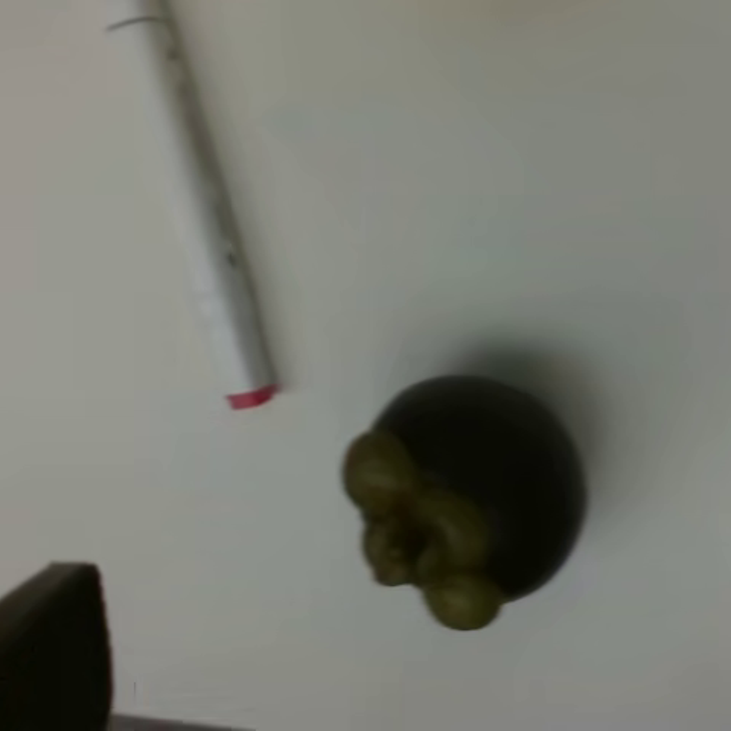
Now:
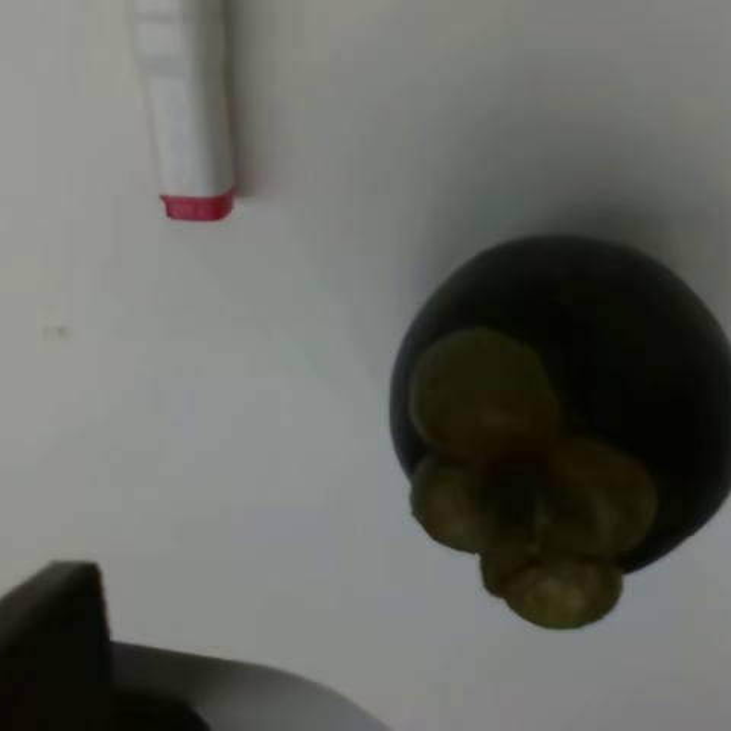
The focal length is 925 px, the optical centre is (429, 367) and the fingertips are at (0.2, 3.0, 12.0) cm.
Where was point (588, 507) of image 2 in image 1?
[441, 529]
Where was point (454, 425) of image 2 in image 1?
[358, 489]
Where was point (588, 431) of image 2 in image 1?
[446, 482]
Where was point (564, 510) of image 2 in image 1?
[437, 538]
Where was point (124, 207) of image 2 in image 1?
[210, 411]
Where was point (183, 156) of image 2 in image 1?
[232, 369]
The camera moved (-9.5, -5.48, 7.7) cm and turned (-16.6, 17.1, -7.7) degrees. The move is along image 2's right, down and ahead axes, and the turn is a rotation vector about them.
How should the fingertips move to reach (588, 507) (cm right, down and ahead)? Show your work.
Match in image 1: (441, 529)
Lens distortion: small
Corrected for the turn = (441, 529) rotated by (16.6, -17.1, 7.7) degrees = (153, 240)
Disparity in x = 153 - 588 = -435 px
Pixels from centre = 153 - 429 = -276 px
Depth = (focal length × move right - pixels from centre × move ahead) / disparity = (925 × (-9.5) - (-276) × 7.7) / (-435) = (-8787.5 - (-2125.2)) / (-435) = -6662.3 / (-435) = 15.3 cm
Right of the camera = (x - centre x) × depth / focal length = (588 - 429) × 15.3 / 925 = 2.6 cm
Down from the camera = (y - centre y) × depth / focal length = (507 - 367) × 15.3 / 925 = 2.3 cm
Offset = (right, down, depth) - fingertips = (2.6, 2.3, 15.3) - (0.2, 3.0, 12.0) = (2.4, -0.7, 3.3) cm
Between the fingers? no
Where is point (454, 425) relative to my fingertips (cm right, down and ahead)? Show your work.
Match in image 1: (358, 489)
Lens distortion: small
Corrected for the turn = (358, 489) rotated by (16.6, -17.1, 7.7) degrees = (64, 185)
Disparity in x = 64 - 454 = -390 px
Pixels from centre = 64 - 429 = -365 px
Depth = (focal length × move right - pixels from centre × move ahead) / disparity = (925 × (-9.5) - (-365) × 7.7) / (-390) = (-8787.5 - (-2810.5)) / (-390) = -5977 / (-390) = 15.3 cm
Right of the camera = (x - centre x) × depth / focal length = (454 - 429) × 15.3 / 925 = 0.4 cm
Down from the camera = (y - centre y) × depth / focal length = (425 - 367) × 15.3 / 925 = 1.0 cm
Offset = (right, down, depth) - fingertips = (0.4, 1.0, 15.3) - (0.2, 3.0, 12.0) = (0.2, -2.0, 3.3) cm
Between the fingers? no
